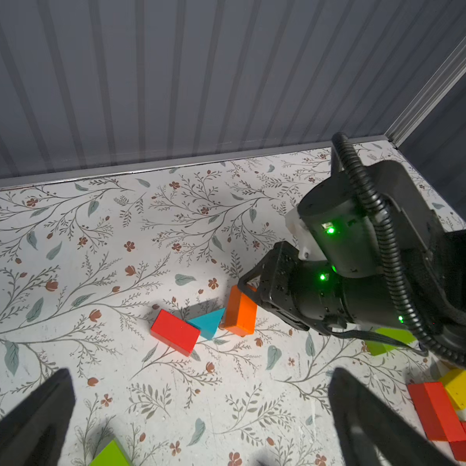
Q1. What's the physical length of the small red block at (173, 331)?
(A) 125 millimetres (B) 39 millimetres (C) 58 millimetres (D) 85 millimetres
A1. (C) 58 millimetres

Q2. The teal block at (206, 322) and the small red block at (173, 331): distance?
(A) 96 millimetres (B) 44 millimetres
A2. (B) 44 millimetres

